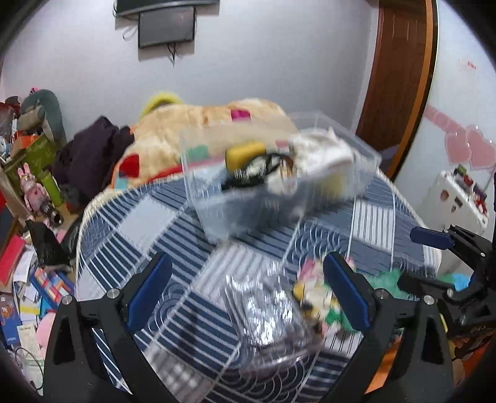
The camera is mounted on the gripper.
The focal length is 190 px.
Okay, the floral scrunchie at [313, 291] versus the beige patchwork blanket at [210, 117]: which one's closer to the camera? The floral scrunchie, by the look of it.
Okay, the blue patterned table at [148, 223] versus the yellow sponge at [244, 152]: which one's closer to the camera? The blue patterned table, by the look of it.
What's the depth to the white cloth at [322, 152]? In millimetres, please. The camera is 220 millimetres from the white cloth at [322, 152].
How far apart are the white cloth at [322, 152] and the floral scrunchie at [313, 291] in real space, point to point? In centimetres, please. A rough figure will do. Roughly 16 centimetres in a straight line.
